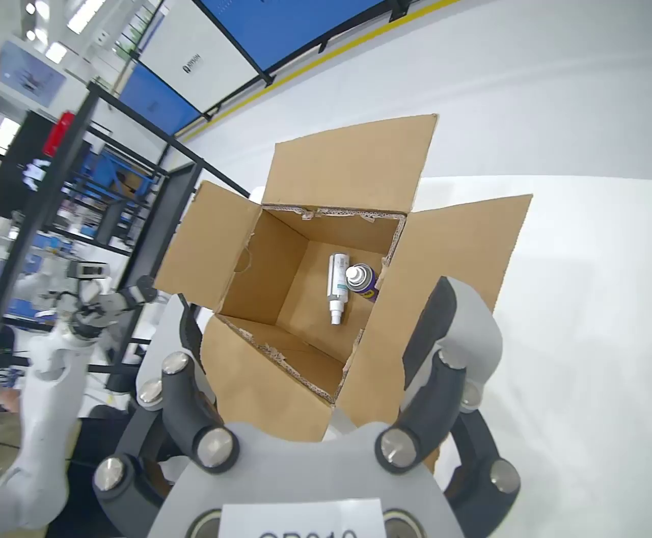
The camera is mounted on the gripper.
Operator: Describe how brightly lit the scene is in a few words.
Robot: Brightly lit overall
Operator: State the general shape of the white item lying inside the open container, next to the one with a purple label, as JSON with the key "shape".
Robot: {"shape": "cylindrical"}
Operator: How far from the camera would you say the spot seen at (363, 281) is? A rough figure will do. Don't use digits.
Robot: three hundred ninety-five millimetres
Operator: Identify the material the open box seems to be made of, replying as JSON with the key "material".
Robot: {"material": "cardboard"}
